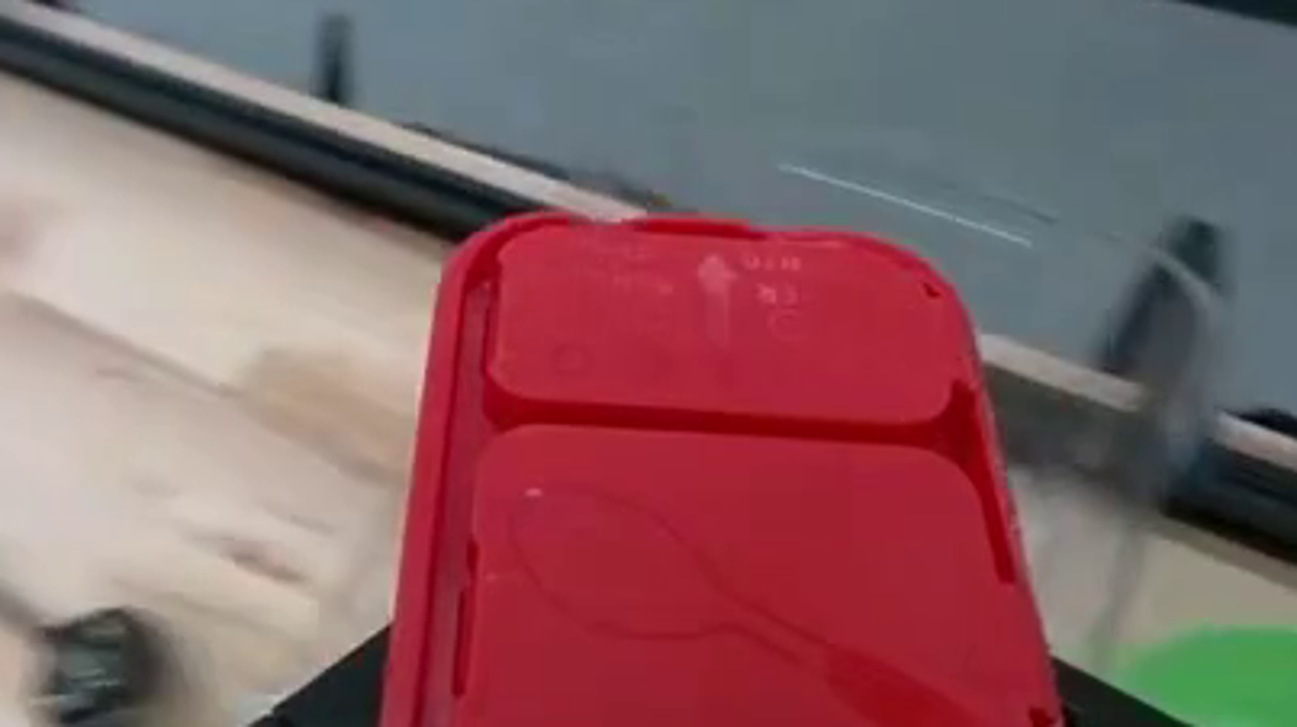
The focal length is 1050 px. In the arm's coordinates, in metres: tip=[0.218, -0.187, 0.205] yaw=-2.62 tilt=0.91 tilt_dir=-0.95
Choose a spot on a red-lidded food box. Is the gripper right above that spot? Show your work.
Red-lidded food box: at (732, 603)
Spot straight below the gripper: (699, 634)
Offset right in the image ≈ 0.003 m
Offset up in the image ≈ -0.012 m (measured parallel to the ground, though from here the point appears above the landing spot)
Image right, in the arm's axes = (cos(yaw), sin(yaw)) = (cos(-2.62), sin(-2.62)) = (-0.867, -0.498)
Image up, in the arm's axes = (-sin(yaw), cos(yaw)) = (0.498, -0.867)
Move = offset right × image right + offset up × image up = 0.003 × (-0.867, -0.498) + (-0.012) × (0.498, -0.867) = (-0.009, 0.009) m
Target = tip + move = (0.218, -0.187) + (-0.009, 0.009) = (0.209, -0.178) m
Distance to move = √((-0.009)² + 0.009²) = 0.013 m
Lined up (within 0.02 m)? 0.013 < 0.02, so yes
